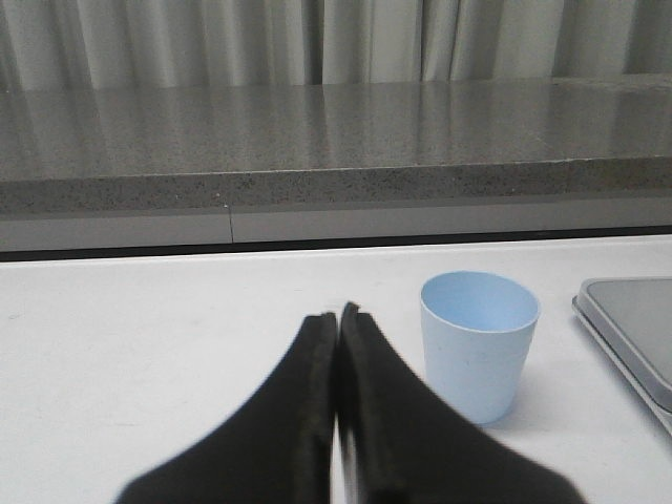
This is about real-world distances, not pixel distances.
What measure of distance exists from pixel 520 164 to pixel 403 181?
0.13m

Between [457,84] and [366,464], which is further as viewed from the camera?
[457,84]

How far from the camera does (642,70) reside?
1.17m

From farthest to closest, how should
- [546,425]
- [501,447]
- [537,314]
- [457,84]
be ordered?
1. [457,84]
2. [546,425]
3. [537,314]
4. [501,447]

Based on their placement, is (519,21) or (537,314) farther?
(519,21)

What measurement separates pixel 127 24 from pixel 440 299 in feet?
3.31

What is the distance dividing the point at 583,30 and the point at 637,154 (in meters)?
0.73

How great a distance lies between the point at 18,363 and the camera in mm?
415

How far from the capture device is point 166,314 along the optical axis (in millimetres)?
476

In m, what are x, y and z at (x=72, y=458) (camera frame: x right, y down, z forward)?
(-0.166, 0.144, 0.326)

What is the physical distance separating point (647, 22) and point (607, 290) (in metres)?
0.98

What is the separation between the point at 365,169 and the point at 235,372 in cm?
25.6

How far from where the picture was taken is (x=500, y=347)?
0.31m

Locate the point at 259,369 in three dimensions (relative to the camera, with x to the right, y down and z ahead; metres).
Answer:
(-0.060, 0.109, 0.401)

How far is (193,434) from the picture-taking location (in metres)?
0.34

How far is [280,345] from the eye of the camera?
16.84 inches

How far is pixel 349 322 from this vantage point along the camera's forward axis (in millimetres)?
113

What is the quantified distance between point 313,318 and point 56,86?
1208 millimetres

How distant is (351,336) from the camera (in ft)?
0.35

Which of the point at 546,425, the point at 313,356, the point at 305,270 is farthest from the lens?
the point at 305,270

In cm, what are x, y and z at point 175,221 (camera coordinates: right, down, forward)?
(-18.1, -0.9, 58.0)

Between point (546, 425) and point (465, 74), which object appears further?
point (465, 74)

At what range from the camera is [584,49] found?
1.18m
